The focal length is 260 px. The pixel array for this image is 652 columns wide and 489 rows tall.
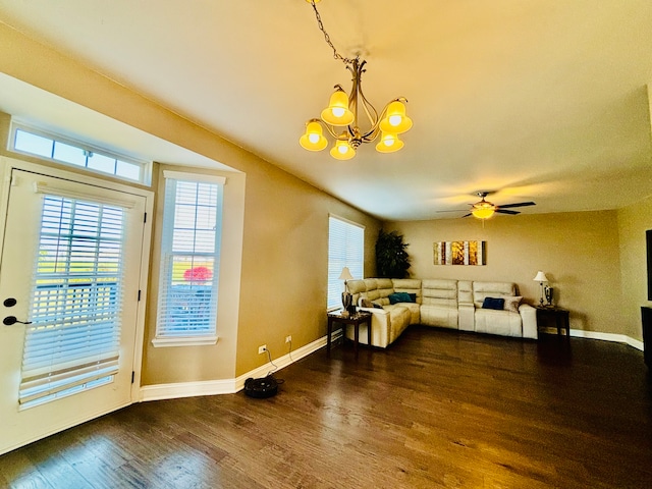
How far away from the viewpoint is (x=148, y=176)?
273cm

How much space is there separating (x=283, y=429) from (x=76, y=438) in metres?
1.62

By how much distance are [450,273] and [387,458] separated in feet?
18.6

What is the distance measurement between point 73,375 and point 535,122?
454cm

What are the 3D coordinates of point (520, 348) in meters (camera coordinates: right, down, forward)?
(3.42, 1.84, 4.60)

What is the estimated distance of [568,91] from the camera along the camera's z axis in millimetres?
1893

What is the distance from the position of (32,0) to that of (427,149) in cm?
306

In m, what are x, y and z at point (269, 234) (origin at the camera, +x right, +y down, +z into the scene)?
(-0.74, -0.13, 3.40)

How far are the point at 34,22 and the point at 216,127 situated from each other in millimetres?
1248

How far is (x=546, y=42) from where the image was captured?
1492 mm

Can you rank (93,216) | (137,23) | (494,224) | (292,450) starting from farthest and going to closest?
1. (494,224)
2. (93,216)
3. (292,450)
4. (137,23)

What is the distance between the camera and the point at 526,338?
5.19 meters

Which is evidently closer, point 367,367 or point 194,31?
point 194,31

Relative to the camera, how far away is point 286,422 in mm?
2322

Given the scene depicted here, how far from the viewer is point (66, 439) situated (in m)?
2.05

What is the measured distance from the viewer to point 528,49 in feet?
5.07

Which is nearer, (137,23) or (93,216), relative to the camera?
(137,23)

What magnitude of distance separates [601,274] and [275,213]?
668cm

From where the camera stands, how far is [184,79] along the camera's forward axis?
1902 mm

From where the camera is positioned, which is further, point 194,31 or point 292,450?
point 292,450

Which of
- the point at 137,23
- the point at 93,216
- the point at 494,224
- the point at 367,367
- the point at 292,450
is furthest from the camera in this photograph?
the point at 494,224

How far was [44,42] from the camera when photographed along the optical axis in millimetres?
1623

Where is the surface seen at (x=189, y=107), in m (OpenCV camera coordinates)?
(-1.18, -1.19, 2.26)
